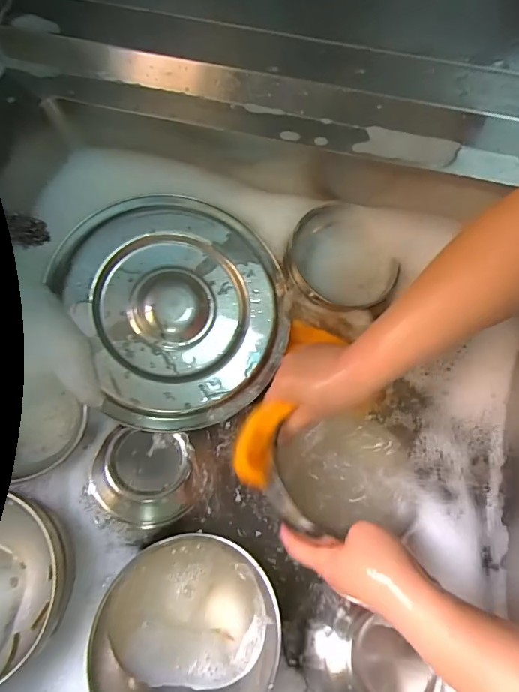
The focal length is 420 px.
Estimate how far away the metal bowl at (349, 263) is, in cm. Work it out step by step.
Opposite edges: (284, 262), (399, 263)
True size ≈ 12.4 cm
Size in pixels = sqrt((399 - 284)^2 + (263 - 262)^2) = 115 px
Distance = focal length * true size / size in pixels = 420 * 12.4 / 115 = 45.3 cm
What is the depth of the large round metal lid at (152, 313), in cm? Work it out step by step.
Opposite edges: (45, 283), (283, 283)
True size ≈ 24.7 cm
Size in pixels = 283 - 45 = 238 px
Distance = focal length * true size / size in pixels = 420 * 24.7 / 238 = 43.6 cm
